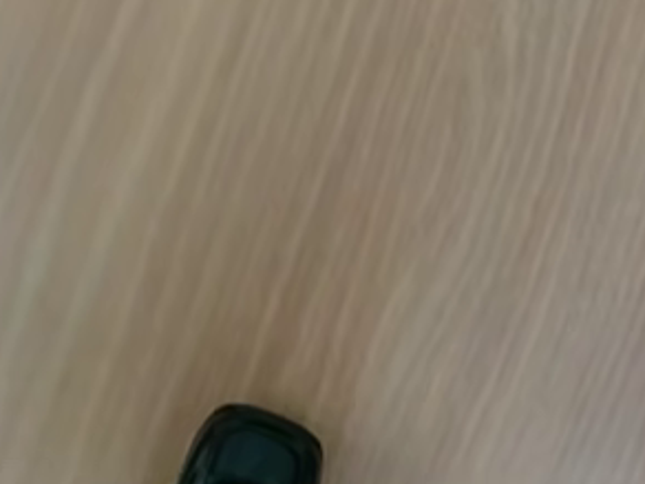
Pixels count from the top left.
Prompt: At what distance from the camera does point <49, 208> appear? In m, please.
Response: Around 0.187 m.

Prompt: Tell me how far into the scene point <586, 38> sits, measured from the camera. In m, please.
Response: Around 0.197 m.

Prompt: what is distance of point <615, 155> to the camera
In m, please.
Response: Around 0.196 m.

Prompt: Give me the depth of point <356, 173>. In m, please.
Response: Around 0.192 m.

